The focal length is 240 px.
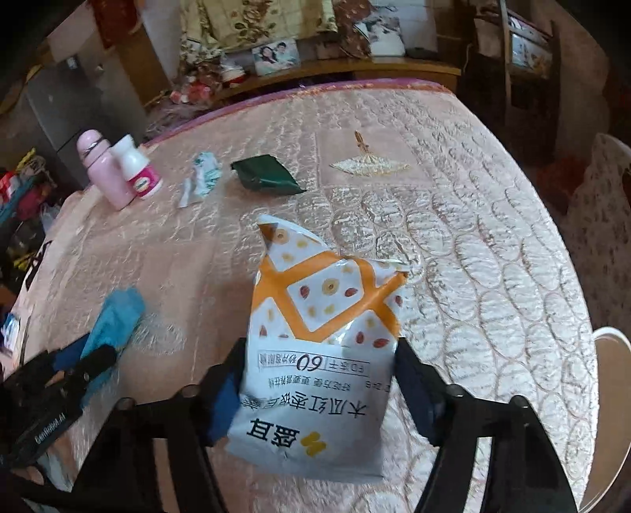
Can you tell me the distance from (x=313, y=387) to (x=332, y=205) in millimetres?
145

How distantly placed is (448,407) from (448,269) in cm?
9.9

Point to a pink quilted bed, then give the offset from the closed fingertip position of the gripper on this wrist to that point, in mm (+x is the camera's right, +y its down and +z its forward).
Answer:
(473, 236), offset (112, -68, 19)

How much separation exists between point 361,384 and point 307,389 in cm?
2.2

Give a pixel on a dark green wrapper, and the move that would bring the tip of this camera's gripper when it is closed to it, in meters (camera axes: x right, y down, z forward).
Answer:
(266, 175), offset (-0.045, -0.126, 0.063)

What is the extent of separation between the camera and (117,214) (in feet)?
1.002

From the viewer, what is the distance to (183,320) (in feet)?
0.523

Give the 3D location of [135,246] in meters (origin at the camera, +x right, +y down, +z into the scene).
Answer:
(-0.220, -0.041, 0.231)

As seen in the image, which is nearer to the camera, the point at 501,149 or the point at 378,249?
the point at 378,249

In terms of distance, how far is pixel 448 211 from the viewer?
0.164 meters

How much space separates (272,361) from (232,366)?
0.054 feet

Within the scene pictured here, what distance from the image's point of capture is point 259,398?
8.6cm

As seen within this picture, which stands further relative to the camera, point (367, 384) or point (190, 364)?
point (190, 364)

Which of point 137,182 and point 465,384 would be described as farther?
point 137,182

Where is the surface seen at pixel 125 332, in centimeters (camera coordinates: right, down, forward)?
(-15.1, 4.1, 14.4)

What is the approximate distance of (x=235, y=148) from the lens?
301 millimetres

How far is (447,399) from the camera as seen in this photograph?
2.59 inches

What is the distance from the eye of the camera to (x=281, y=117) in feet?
1.109

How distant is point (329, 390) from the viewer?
90mm
